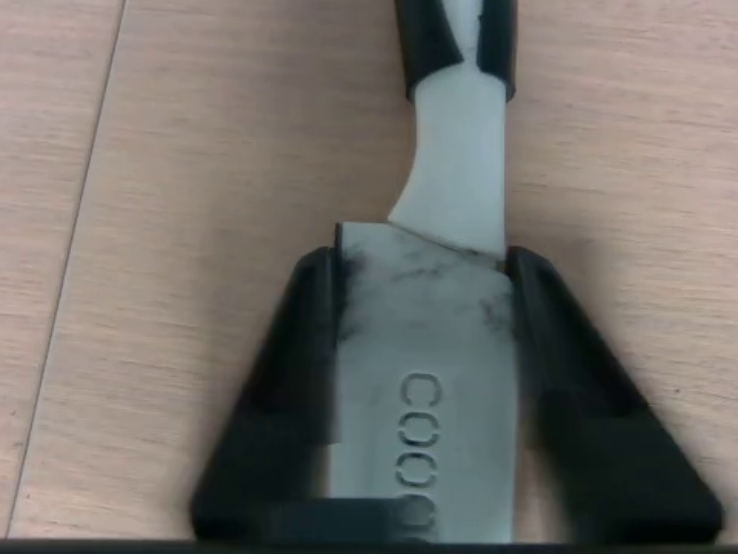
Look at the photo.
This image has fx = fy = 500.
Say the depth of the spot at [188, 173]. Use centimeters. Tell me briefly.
Roughly 16.0 centimeters.
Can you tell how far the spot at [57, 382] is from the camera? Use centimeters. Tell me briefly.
15.0 centimeters.
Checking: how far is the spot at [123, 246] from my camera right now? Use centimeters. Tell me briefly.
Depth: 15.8 centimeters.
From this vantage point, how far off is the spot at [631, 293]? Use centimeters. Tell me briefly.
The spot at [631, 293] sits about 14.8 centimeters away.
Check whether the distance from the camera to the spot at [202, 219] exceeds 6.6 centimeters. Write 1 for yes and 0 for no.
1
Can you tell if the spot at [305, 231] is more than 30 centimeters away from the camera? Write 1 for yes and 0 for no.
0
